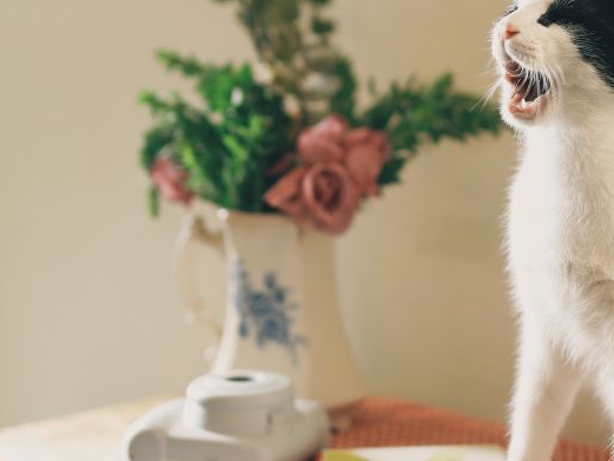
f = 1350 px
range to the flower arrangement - 99.3 cm
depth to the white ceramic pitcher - 96.1 cm
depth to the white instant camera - 82.5 cm
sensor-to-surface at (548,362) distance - 79.3 cm
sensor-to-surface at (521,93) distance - 73.8 cm
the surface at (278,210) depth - 96.3 cm
